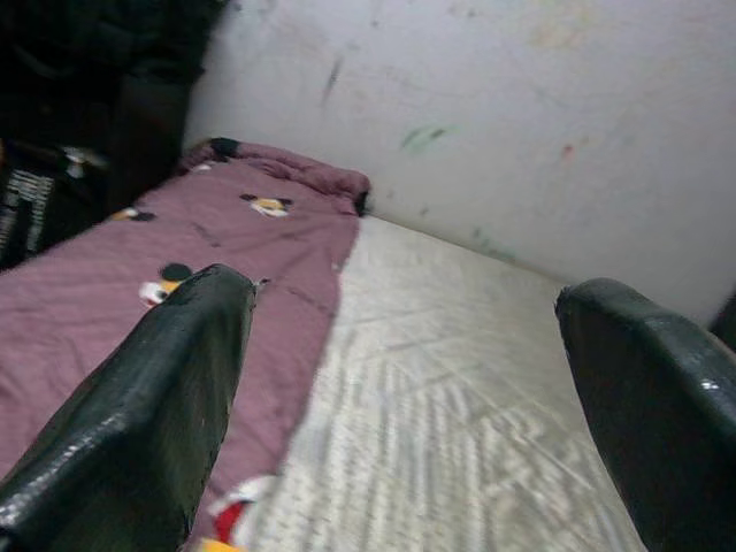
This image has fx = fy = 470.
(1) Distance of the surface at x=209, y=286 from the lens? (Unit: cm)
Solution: about 8.0 centimeters
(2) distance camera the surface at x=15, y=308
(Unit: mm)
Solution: about 619 millimeters
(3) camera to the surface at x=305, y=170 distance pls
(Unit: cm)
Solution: about 137.6 centimeters
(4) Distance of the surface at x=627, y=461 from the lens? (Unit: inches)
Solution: about 3.1 inches
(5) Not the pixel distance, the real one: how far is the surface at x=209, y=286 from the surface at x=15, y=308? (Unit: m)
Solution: about 0.700 meters
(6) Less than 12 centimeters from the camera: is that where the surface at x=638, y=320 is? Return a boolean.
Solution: true
